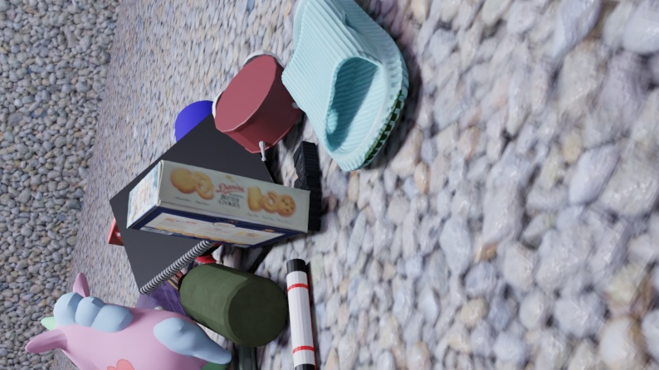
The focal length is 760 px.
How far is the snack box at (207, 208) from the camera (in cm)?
73.4
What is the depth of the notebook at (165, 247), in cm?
88.7
